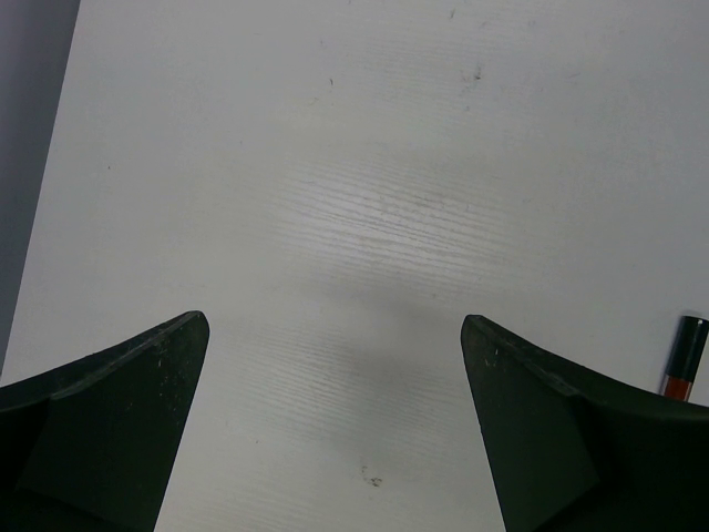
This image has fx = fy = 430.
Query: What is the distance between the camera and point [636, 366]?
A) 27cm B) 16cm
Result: A
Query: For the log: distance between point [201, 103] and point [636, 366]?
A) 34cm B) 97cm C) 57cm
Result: A
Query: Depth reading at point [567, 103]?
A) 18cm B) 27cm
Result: B
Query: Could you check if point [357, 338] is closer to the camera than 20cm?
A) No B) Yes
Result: A
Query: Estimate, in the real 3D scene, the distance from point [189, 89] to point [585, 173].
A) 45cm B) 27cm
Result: B
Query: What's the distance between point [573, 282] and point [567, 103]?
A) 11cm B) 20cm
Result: A
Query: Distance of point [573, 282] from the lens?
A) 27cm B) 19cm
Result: A
